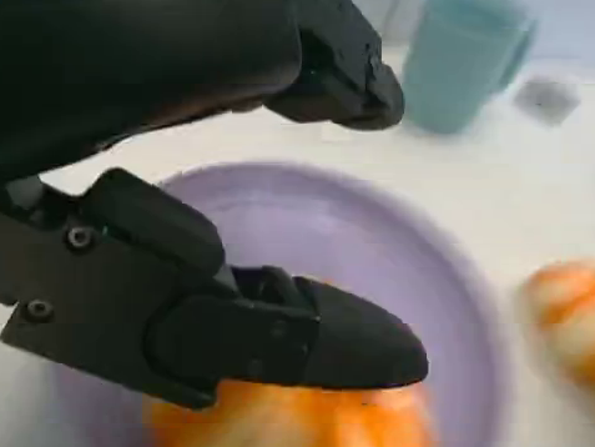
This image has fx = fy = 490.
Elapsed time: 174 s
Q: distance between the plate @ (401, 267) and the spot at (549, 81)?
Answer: 323 mm
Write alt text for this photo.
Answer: A black robot gripper reaches over a purple plate holding an orange and white item, with a teal mug nearby.
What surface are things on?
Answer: A white tabletop
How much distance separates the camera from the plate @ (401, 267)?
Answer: 263 mm
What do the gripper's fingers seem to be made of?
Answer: They seem to be made of black plastic or rubber.
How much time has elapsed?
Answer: 174 seconds have elapsed.
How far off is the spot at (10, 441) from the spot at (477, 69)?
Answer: 329 mm
